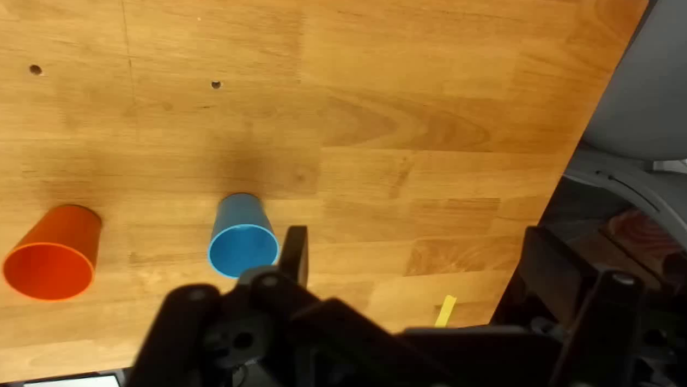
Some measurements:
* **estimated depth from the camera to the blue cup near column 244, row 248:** 20 inches.
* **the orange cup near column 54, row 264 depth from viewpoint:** 17 inches.
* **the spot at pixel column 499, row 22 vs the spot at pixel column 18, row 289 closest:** The spot at pixel column 18, row 289.
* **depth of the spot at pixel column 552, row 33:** 19 inches.
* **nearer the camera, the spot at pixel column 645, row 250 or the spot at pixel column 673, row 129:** The spot at pixel column 673, row 129.
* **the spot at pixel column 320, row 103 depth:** 18 inches.
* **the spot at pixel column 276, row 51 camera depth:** 17 inches.
